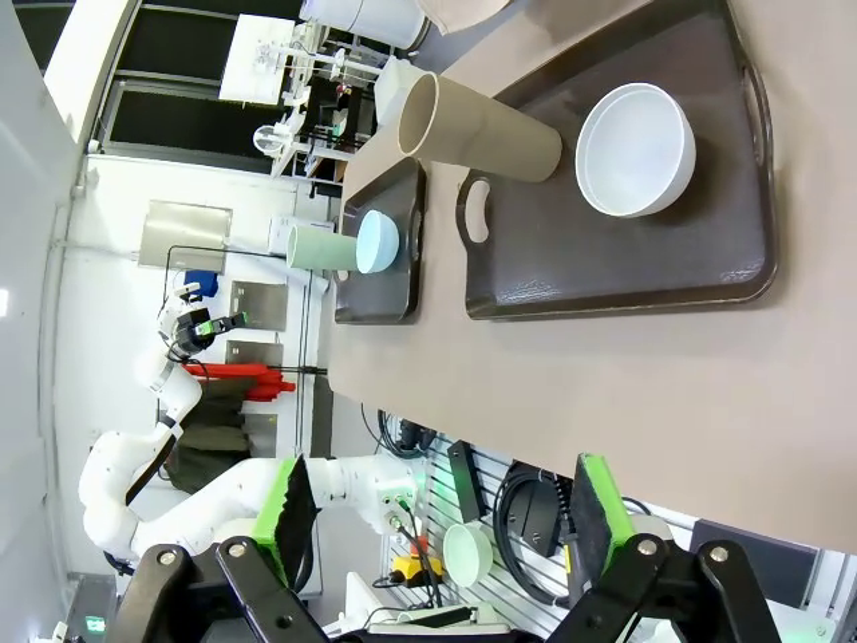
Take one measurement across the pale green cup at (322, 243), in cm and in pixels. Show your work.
Real size: about 7.6 cm
Edge pixels: (321, 268), (323, 229)
Apparent size = sqrt((323 - 321)^2 + (268 - 229)^2) = 39 px
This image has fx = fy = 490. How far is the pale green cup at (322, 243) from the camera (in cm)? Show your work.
Distance from the camera = focal length * real size / apparent size = 490 * 7.6 / 39 = 95.5 cm
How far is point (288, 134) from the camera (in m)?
2.938
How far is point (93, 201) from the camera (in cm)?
354.9
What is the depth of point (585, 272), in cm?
45.7
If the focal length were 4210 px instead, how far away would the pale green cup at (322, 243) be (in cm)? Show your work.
Distance from the camera = focal length * real size / apparent size = 4210 * 7.6 / 39 = 820.4 cm
